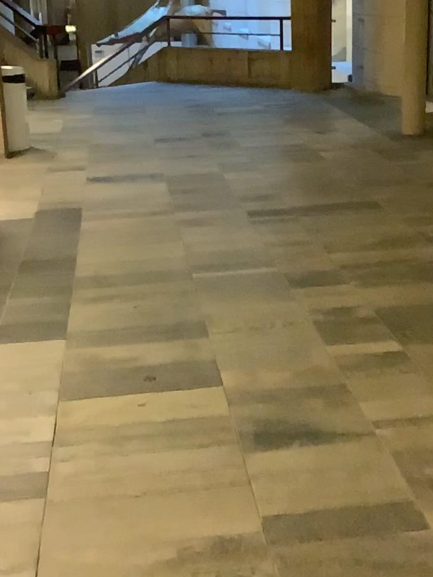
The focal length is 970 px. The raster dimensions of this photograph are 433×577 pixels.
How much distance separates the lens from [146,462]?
3089mm

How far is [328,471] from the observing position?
2.99m

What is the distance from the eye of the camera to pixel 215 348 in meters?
3.98

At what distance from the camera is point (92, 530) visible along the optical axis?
2730mm

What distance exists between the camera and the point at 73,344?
13.4ft

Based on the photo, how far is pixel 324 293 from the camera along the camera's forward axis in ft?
15.0

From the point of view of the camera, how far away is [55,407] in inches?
138
